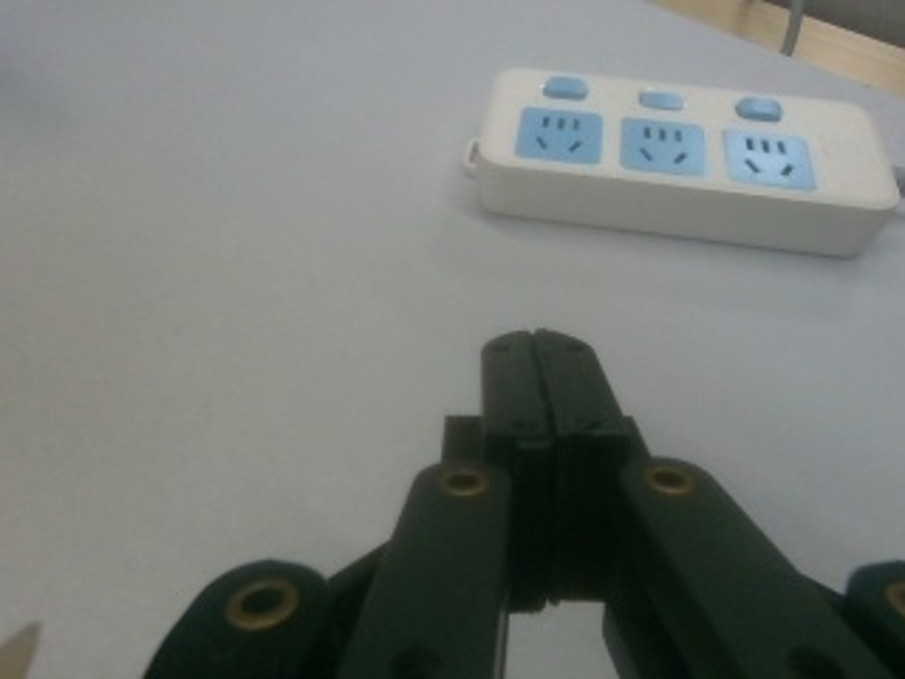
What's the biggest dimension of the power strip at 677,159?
16.3cm

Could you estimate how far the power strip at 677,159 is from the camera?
24.3cm

